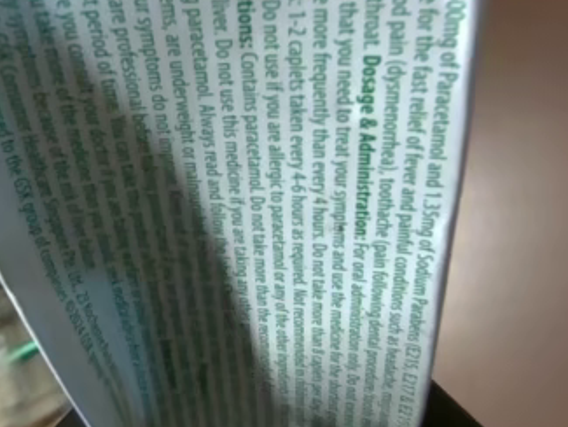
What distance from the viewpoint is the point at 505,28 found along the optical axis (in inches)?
7.95

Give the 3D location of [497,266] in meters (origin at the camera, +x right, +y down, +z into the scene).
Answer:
(0.078, 0.019, 0.213)

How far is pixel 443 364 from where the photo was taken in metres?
0.231

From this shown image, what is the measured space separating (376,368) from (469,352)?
16.5cm

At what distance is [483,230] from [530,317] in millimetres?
35

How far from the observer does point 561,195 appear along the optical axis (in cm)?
19.6

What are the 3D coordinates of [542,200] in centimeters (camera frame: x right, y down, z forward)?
(8.8, -0.5, 20.0)

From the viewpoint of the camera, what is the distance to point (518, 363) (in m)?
0.212

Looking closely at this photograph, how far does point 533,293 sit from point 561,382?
31 mm

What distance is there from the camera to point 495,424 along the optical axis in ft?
0.719

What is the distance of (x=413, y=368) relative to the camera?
0.073m

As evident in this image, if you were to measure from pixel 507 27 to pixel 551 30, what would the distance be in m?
0.015

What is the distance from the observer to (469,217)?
0.717 feet

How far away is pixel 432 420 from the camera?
0.073 meters

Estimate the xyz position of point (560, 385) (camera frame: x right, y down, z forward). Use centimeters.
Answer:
(9.5, 5.9, 20.3)

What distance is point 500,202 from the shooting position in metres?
0.210

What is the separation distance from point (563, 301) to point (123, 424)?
169 millimetres
